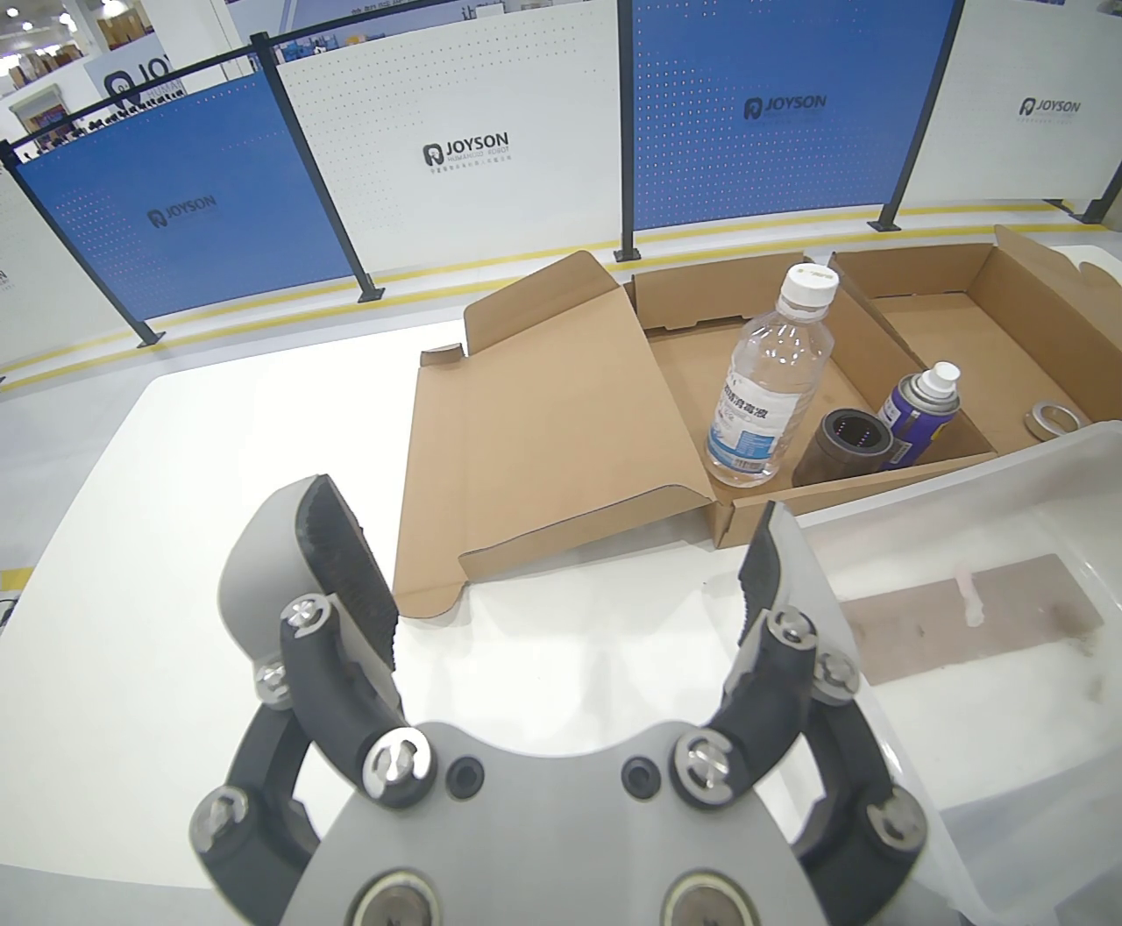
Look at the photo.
If every pixel's y were replaced by height minus y, which side would the black cylinder located at (853, 443) land on, left or right? Return JSON.
=> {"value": "right"}
Trimming one side off the image so that the bottle located at (766, 387) is cut out, which side goes, the right or left? Return JSON.
=> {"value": "right"}
